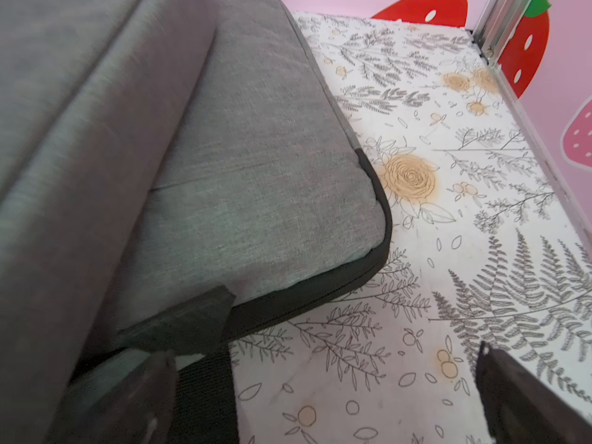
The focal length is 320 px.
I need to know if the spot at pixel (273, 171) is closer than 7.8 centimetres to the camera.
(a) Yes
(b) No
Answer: b
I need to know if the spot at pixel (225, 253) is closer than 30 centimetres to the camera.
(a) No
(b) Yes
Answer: b
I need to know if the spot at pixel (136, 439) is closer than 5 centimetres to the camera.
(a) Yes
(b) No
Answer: b
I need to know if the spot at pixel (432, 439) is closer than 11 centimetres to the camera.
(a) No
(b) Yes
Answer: a
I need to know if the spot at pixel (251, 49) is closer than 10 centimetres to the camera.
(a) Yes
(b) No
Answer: b
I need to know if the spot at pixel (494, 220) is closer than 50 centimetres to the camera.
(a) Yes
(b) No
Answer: a
